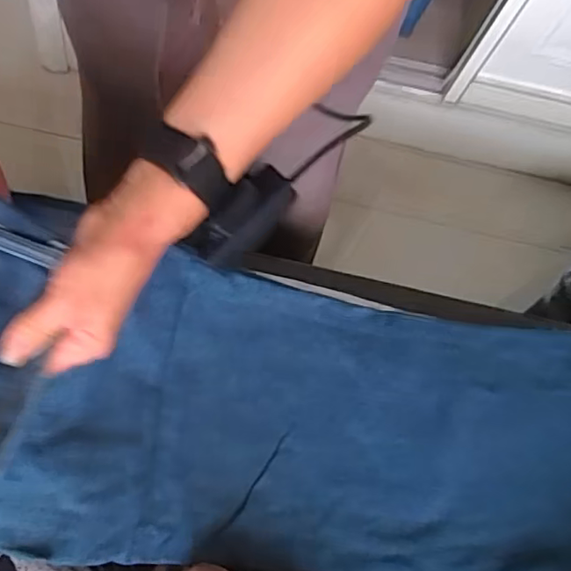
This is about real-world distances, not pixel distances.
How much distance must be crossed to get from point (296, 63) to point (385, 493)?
425mm

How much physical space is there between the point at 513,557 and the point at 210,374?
354 mm

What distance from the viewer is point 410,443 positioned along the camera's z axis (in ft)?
1.990

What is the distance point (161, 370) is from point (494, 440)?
1.197ft

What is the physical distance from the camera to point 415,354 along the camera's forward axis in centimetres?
66.1

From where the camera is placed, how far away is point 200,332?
565mm

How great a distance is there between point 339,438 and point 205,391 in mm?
155

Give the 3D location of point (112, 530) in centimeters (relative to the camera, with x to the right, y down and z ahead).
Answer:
(-15.2, 21.6, 44.2)

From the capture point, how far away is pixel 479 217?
1286 mm

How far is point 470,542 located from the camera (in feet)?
1.860

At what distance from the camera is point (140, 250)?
32.7 centimetres

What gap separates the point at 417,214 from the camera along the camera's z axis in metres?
1.343

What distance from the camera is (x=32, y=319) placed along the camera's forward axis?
31.6 cm

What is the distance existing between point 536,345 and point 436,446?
0.179m

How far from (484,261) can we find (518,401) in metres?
0.633

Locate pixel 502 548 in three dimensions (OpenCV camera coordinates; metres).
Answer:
(0.215, 0.270, 0.569)

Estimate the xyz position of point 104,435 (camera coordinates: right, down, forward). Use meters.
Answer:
(-0.160, 0.133, 0.459)

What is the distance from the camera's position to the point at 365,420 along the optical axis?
24.02 inches
